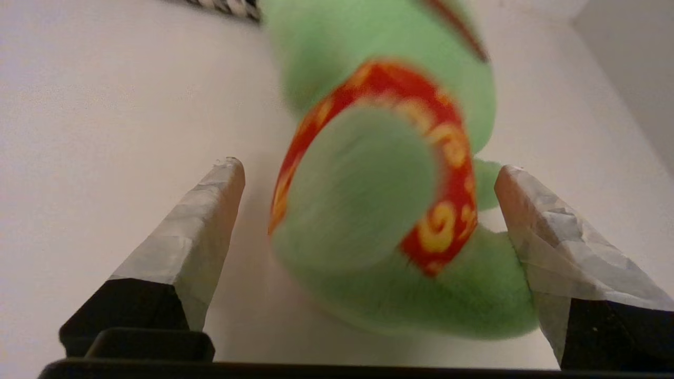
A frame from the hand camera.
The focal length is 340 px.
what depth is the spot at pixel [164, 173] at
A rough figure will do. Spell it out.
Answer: seven inches
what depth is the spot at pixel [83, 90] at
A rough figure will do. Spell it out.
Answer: seven inches
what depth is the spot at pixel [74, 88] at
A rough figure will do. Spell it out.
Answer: seven inches
